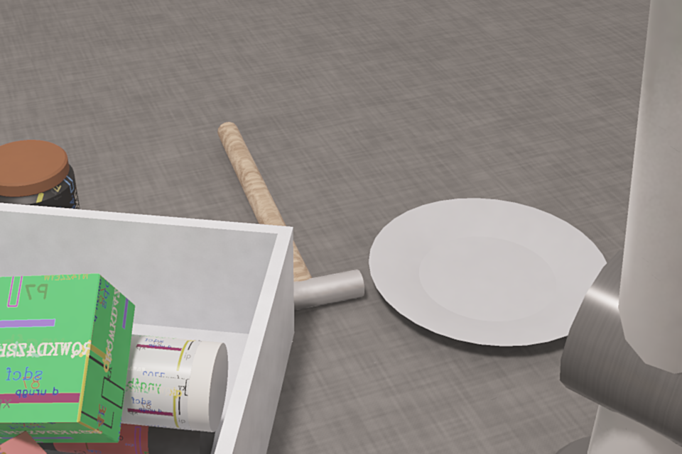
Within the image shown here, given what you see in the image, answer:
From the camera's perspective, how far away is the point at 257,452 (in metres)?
0.741

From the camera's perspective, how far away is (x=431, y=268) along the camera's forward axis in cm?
98.4

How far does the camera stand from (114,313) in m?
0.663

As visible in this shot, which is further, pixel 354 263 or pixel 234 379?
pixel 354 263

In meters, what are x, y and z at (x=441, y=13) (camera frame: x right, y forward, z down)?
(0.155, 1.516, -0.330)

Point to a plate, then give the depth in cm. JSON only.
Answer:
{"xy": [485, 270], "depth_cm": 98.3}

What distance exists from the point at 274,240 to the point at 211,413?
187 mm

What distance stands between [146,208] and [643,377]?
627 millimetres

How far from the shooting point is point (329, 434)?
806mm

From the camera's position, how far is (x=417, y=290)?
951mm

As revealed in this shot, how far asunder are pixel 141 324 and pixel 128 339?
0.749ft

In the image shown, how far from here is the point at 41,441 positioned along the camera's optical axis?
0.667 m

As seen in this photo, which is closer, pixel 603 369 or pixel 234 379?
pixel 603 369

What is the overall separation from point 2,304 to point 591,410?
48.6 cm

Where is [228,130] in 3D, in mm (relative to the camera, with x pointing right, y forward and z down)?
(-133, 1159, -114)

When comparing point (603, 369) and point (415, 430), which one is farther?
point (415, 430)

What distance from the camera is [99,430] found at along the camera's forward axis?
63.1 cm

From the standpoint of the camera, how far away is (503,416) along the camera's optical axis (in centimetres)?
82.7
